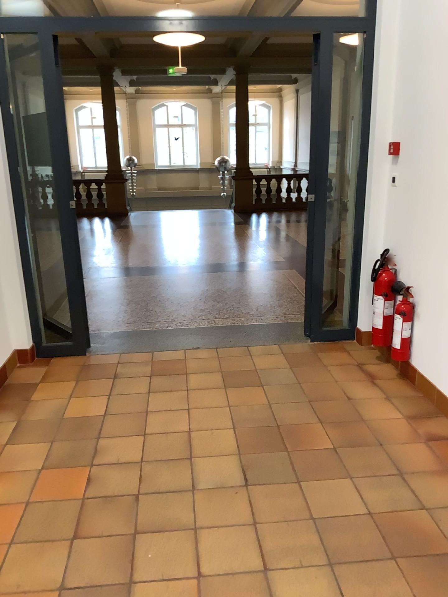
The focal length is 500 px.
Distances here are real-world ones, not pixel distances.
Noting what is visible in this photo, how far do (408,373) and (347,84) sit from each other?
2514 millimetres

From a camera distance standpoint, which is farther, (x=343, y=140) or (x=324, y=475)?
(x=343, y=140)

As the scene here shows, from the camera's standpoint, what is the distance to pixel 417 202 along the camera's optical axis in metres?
3.12

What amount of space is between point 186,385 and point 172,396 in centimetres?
18

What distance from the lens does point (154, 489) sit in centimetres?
232

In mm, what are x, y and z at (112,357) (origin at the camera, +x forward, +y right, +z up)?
(3830, -857, -501)

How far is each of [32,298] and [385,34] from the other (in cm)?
309

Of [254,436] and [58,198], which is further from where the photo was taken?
[58,198]

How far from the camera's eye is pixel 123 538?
2.03m

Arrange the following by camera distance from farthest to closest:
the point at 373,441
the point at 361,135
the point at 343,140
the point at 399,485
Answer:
the point at 343,140 → the point at 361,135 → the point at 373,441 → the point at 399,485

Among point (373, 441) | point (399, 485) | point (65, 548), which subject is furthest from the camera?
point (373, 441)

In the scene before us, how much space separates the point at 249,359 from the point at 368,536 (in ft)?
5.99

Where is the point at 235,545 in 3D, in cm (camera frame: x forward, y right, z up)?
(199, 5, -102)

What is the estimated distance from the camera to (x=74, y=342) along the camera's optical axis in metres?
3.93

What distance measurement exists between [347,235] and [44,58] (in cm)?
279

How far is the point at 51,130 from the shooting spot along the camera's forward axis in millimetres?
3752

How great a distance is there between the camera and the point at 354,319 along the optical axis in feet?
13.4

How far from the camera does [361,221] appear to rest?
3.82 metres

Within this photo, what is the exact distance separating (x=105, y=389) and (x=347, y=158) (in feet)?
9.35

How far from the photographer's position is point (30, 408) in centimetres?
307

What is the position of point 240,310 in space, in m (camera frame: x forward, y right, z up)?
(4.88, 0.17, -0.18)

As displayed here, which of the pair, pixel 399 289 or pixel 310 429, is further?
pixel 399 289

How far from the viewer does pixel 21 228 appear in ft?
11.6
